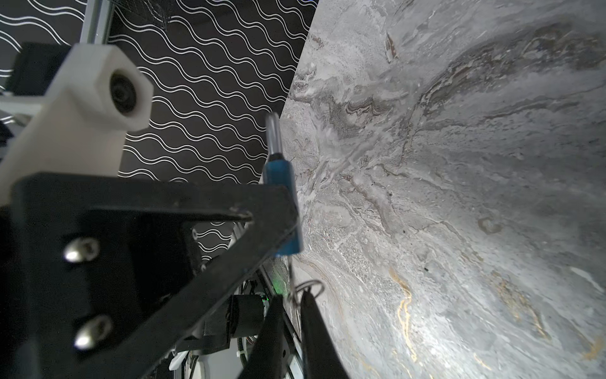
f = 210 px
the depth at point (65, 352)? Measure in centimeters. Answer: It's about 5.2 cm away.
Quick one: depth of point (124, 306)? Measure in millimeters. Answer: 66 mm.
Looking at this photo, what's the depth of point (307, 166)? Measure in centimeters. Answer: About 39.8 cm from the camera.
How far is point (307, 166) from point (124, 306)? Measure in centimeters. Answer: Looks like 34.8 cm.
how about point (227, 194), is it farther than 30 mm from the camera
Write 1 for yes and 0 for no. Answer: 1
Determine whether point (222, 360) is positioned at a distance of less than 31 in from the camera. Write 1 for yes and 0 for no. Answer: 1
